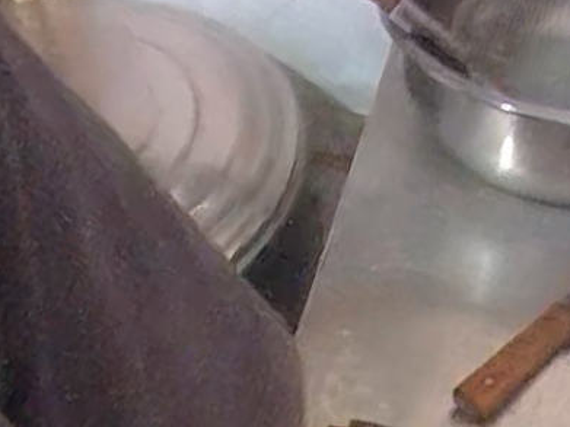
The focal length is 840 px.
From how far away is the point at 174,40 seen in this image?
3.235 ft

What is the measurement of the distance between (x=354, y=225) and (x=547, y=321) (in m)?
0.193

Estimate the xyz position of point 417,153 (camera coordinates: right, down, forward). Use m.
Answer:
(0.124, -0.056, 0.776)

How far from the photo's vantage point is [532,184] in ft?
2.316

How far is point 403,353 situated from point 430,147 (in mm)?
213

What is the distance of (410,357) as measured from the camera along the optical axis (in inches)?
25.14

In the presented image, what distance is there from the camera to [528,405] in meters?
0.592

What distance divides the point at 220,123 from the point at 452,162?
11.63 inches

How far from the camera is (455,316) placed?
0.659 metres

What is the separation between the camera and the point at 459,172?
752 millimetres

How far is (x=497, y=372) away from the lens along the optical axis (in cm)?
59.1

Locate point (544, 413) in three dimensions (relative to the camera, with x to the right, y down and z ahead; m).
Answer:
(0.187, 0.145, 0.588)

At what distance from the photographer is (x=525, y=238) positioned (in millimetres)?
708

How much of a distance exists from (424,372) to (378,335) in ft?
0.170

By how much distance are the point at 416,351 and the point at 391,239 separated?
0.120 metres

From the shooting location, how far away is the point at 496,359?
0.596 m

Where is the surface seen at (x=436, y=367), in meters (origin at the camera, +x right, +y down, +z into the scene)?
(0.115, 0.117, 0.626)
